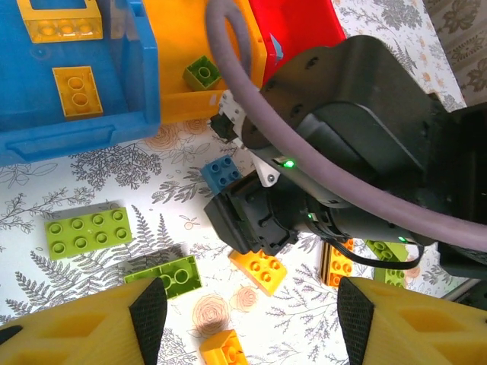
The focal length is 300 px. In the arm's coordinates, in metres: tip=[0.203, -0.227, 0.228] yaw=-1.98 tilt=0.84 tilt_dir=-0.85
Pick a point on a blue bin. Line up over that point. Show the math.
Blue bin: at (36, 132)
Where the gripper would land: (154, 279)
Gap right in the image ≈ -0.102 m
Gap up in the image ≈ 0.107 m
Image right, in the arm's axes = (cos(yaw), sin(yaw)) = (cos(-1.98), sin(-1.98)) = (-0.398, -0.917)
Image up, in the arm's axes = (-sin(yaw), cos(yaw)) = (0.917, -0.398)
Move = gap right × image right + gap up × image up = -0.102 × (-0.398, -0.917) + 0.107 × (0.917, -0.398) = (0.139, 0.051) m
Goal = tip + move = (0.203, -0.227) + (0.139, 0.051) = (0.342, -0.176) m
Length of the move = √(0.139² + 0.051²) = 0.148 m
Lined up already (within 0.02 m)? 0.148 ≥ 0.02, so no
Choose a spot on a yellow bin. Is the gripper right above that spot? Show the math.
Yellow bin: at (176, 20)
Where the gripper would land: (154, 279)
Gap right in the image ≈ 0.002 m
Gap up in the image ≈ 0.296 m
Image right, in the arm's axes = (cos(yaw), sin(yaw)) = (cos(-1.98), sin(-1.98)) = (-0.398, -0.917)
Image up, in the arm's axes = (-sin(yaw), cos(yaw)) = (0.917, -0.398)
Move = gap right × image right + gap up × image up = 0.002 × (-0.398, -0.917) + 0.296 × (0.917, -0.398) = (0.271, -0.120) m
Goal = tip + move = (0.203, -0.227) + (0.271, -0.120) = (0.474, -0.347) m
Length of the move = √(0.271² + (-0.120)²) = 0.296 m
Lined up (within 0.02 m)? 0.296 ≥ 0.02, so no
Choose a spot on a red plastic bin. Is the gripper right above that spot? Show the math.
Red plastic bin: at (303, 26)
Where the gripper would land: (154, 279)
Gap right in the image ≈ 0.163 m
Gap up in the image ≈ 0.321 m
Image right, in the arm's axes = (cos(yaw), sin(yaw)) = (cos(-1.98), sin(-1.98)) = (-0.398, -0.917)
Image up, in the arm's axes = (-sin(yaw), cos(yaw)) = (0.917, -0.398)
Move = gap right × image right + gap up × image up = 0.163 × (-0.398, -0.917) + 0.321 × (0.917, -0.398) = (0.229, -0.277) m
Goal = tip + move = (0.203, -0.227) + (0.229, -0.277) = (0.432, -0.504) m
Length of the move = √(0.229² + (-0.277)²) = 0.359 m
Lined up (within 0.02 m)? 0.359 ≥ 0.02, so no
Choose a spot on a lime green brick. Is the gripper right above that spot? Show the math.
Lime green brick: at (202, 76)
Where the gripper would land: (154, 279)
Gap right in the image ≈ 0.031 m
Gap up in the image ≈ 0.213 m
Image right, in the arm's axes = (cos(yaw), sin(yaw)) = (cos(-1.98), sin(-1.98)) = (-0.398, -0.917)
Image up, in the arm's axes = (-sin(yaw), cos(yaw)) = (0.917, -0.398)
Move = gap right × image right + gap up × image up = 0.031 × (-0.398, -0.917) + 0.213 × (0.917, -0.398) = (0.183, -0.113) m
Goal = tip + move = (0.203, -0.227) + (0.183, -0.113) = (0.386, -0.340) m
Length of the move = √(0.183² + (-0.113)²) = 0.215 m
Lined up (within 0.02 m)? 0.215 ≥ 0.02, so no
